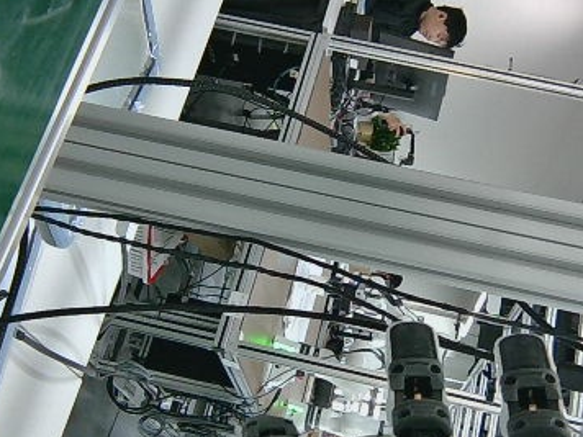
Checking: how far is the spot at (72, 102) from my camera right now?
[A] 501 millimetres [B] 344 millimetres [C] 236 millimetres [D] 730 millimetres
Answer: [B] 344 millimetres
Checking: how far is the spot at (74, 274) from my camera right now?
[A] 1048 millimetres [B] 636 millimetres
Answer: [A] 1048 millimetres
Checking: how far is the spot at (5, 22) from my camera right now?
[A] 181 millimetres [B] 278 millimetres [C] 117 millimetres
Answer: [B] 278 millimetres
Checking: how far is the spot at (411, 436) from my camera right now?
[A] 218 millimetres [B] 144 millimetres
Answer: [A] 218 millimetres
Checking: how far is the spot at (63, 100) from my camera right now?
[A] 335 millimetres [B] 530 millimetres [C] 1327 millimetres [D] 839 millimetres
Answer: [A] 335 millimetres
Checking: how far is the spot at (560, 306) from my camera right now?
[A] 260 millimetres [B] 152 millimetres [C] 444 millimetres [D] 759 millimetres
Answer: [C] 444 millimetres
